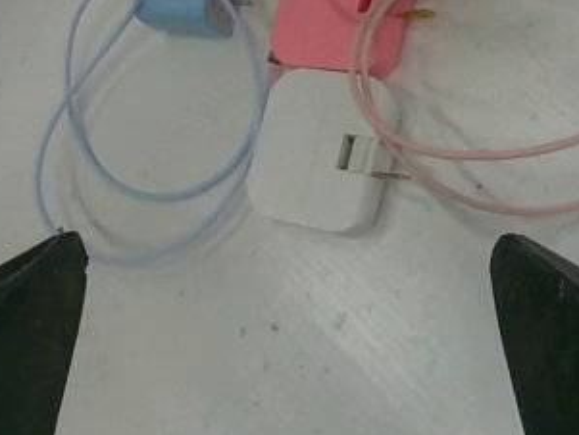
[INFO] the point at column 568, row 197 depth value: 0.27 m.
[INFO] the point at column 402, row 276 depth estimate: 0.30 m.
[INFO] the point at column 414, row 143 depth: 0.29 m.
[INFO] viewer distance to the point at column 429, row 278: 0.29 m.
